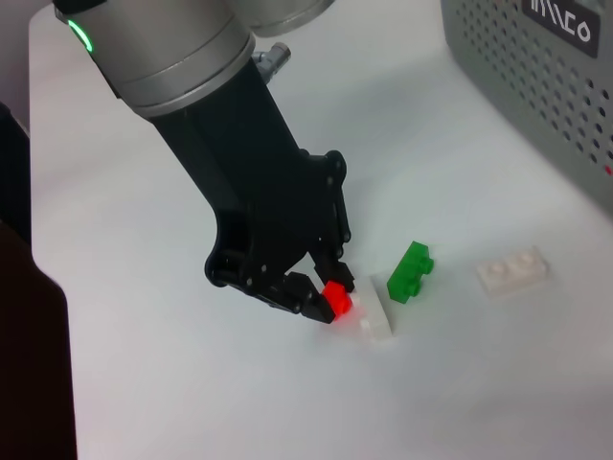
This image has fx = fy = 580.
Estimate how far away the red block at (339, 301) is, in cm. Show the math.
Real size ~ 2.0 cm
Edges: (328, 281), (345, 313)
Size in the image = sqrt((345 - 328)**2 + (313 - 281)**2) = 36 px
Depth = focal length * real size / size in the image = 580 * 2.0 / 36 = 32.2 cm
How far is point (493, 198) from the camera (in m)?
0.343
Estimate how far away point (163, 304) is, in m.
0.363
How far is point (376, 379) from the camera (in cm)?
29.5
